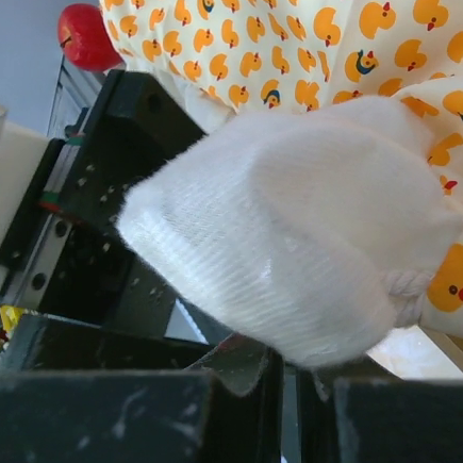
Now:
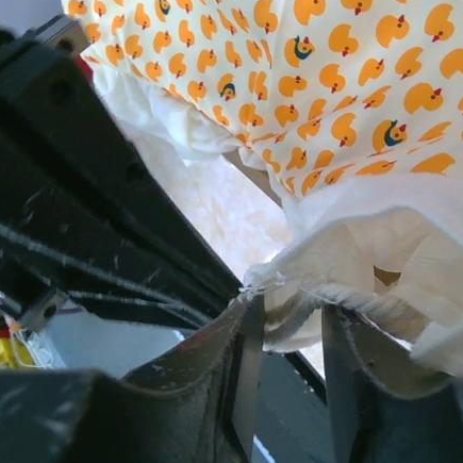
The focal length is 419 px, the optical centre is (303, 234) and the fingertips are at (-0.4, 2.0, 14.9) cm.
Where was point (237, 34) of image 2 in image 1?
[288, 40]
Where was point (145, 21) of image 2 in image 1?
[185, 17]
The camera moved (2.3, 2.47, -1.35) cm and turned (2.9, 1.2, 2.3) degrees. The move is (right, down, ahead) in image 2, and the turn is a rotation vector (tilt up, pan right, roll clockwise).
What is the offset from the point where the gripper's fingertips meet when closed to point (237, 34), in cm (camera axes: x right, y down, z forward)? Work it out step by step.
In image 1: (288, 40)
Lens distortion: small
Without the rotation = (288, 40) rotated by (-2.9, -1.2, -2.3) degrees = (272, 66)
Parallax in x = 272 - 237 = 35 px
Pixels from centre = 272 - 303 = -31 px
Depth = (focal length × move right - pixels from centre × move ahead) / parallax = (419 × 2.3 - (-31) × (-1.35)) / 35 = (963.7 - 41.85) / 35 = 921.85 / 35 = 26.3 cm
Right of the camera ≈ -4.1 cm
Down from the camera ≈ -12.7 cm
Offset = (right, down, depth) - fingertips = (-4.1, -12.7, 26.3) - (-0.4, 2.0, 14.9) = (-3.7, -14.7, 11.4) cm
Between the fingers? no
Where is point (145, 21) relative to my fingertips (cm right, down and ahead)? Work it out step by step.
In image 1: (185, 17)
Lens distortion: small
Without the rotation = (185, 17) rotated by (-2.9, -1.2, -2.3) degrees = (170, 47)
Parallax in y = 47 - 21 = 26 px
Pixels from centre = 47 - 234 = -187 px
Depth = (focal length × move down - pixels from centre × move ahead) / parallax = (419 × 2.47 - (-187) × (-1.35)) / 26 = (1034.93 - 252.45) / 26 = 782.48 / 26 = 30.1 cm
Right of the camera ≈ -11.5 cm
Down from the camera ≈ -15.5 cm
Offset = (right, down, depth) - fingertips = (-11.5, -15.5, 30.1) - (-0.4, 2.0, 14.9) = (-11.1, -17.5, 15.2) cm
Between the fingers? no
